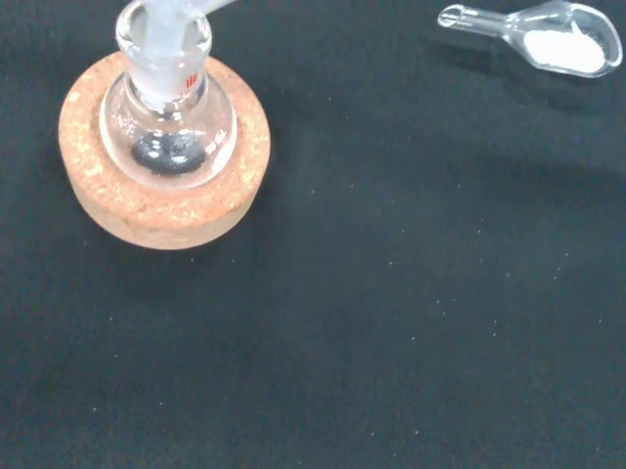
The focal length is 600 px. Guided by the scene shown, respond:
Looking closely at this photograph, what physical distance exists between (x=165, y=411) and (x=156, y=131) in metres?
0.103

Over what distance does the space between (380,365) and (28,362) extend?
0.442 ft

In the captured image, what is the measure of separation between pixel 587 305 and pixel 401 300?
95 mm

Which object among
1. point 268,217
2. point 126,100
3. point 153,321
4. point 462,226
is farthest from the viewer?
point 462,226

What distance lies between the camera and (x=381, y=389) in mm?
248

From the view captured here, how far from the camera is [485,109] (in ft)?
1.020

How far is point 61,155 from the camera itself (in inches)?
9.65

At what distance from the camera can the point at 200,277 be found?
0.244m

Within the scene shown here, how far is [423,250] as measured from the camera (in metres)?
0.275

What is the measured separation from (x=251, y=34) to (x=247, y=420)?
0.178 metres

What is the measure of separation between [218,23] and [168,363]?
16.1cm

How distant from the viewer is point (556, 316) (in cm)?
28.2

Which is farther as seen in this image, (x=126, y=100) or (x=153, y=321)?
(x=153, y=321)

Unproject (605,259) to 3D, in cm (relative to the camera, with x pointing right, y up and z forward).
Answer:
(14.4, -1.2, 30.0)

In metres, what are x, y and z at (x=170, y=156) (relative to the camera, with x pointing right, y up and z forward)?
(-0.054, 0.029, 0.221)

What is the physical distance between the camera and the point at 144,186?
22.2 centimetres

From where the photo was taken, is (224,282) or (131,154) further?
(224,282)

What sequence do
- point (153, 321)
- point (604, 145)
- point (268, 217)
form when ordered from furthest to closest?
point (604, 145)
point (268, 217)
point (153, 321)

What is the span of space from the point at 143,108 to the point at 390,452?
0.161m

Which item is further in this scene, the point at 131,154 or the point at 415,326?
the point at 415,326

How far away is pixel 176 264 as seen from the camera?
24.3cm

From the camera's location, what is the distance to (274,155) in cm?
27.1

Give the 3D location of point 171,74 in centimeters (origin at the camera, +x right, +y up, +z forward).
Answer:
(-4.4, 4.9, 18.3)
